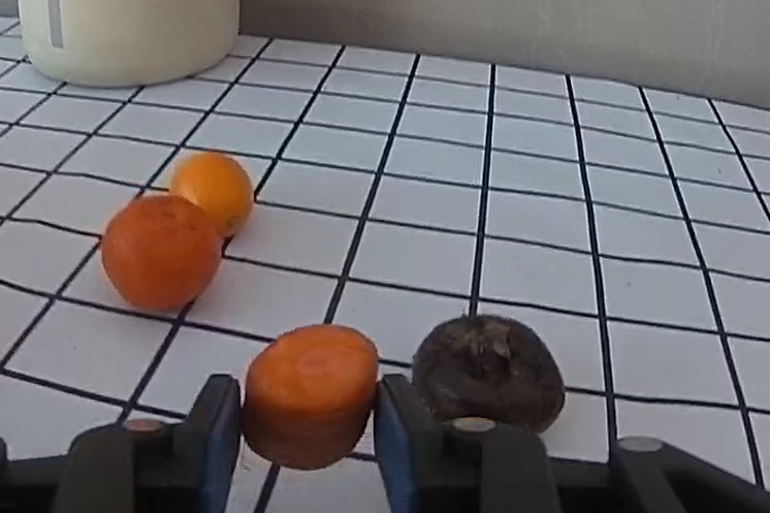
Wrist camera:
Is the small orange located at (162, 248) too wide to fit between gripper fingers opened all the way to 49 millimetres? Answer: no
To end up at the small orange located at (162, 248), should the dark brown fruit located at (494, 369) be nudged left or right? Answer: left
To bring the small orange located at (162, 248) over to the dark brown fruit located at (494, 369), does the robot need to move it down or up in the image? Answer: down
